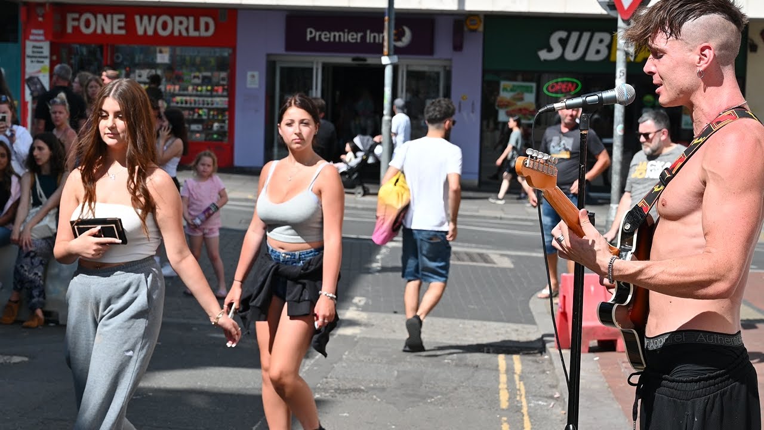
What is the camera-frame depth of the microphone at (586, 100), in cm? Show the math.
Edges: (540, 108), (634, 100)
Physical span parallel to the image plane ≈ 34.1 cm
Apparent span = √((634 - 540)² + (108 - 100)²) = 94 px
Focal length ≈ 970 px
Depth = focal length × physical span / apparent span = 970 × 34.1 / 94 = 351.9 cm
